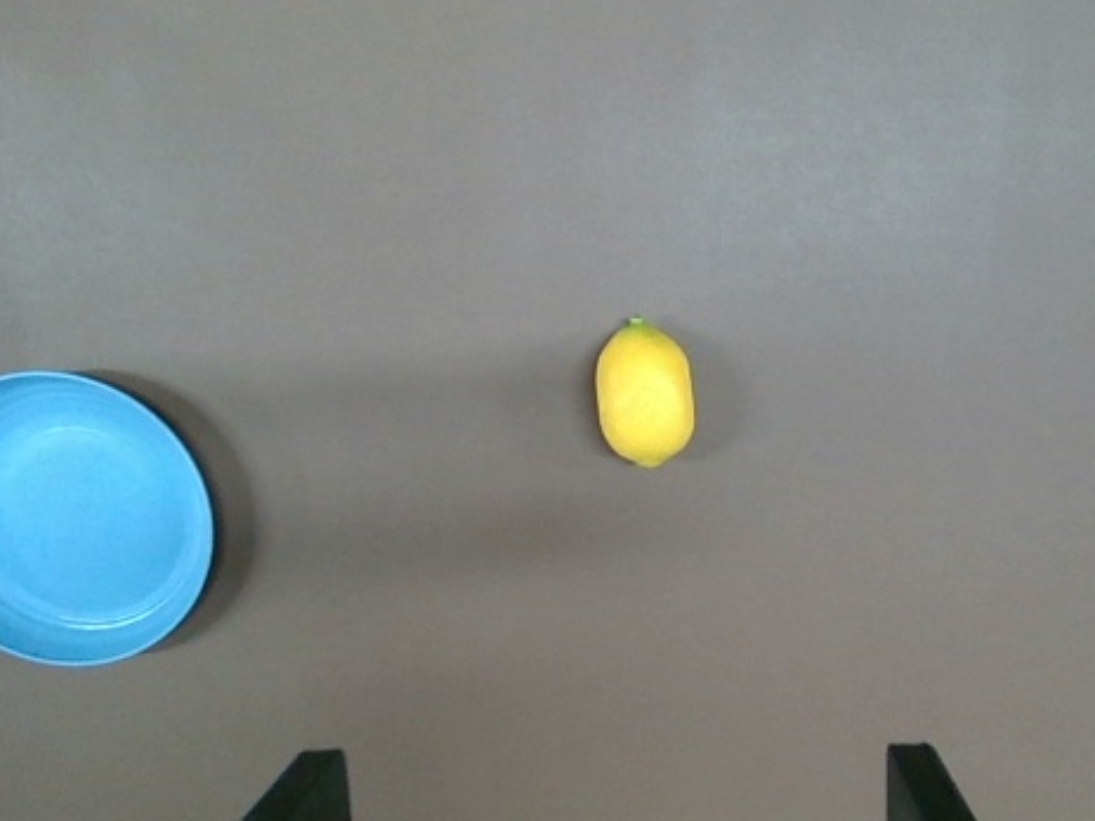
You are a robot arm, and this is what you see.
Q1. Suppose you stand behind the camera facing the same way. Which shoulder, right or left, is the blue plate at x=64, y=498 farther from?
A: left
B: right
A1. B

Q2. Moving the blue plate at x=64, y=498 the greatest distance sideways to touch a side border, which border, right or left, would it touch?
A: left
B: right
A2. B

